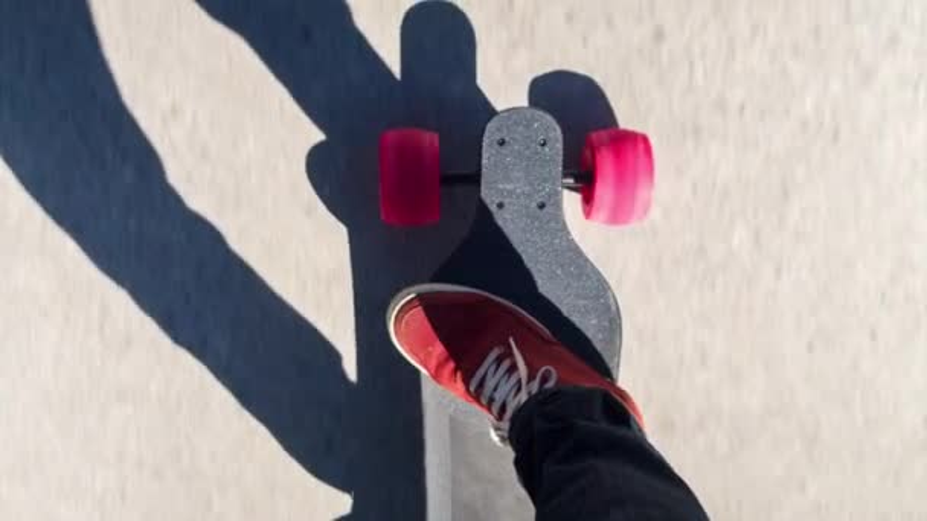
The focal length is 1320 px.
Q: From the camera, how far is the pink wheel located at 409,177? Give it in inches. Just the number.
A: 44
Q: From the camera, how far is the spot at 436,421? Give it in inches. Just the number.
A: 48
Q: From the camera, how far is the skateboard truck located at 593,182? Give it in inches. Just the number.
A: 44
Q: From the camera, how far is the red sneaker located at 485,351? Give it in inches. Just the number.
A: 45
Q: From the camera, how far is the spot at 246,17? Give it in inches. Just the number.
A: 46
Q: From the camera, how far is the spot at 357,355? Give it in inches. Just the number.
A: 48
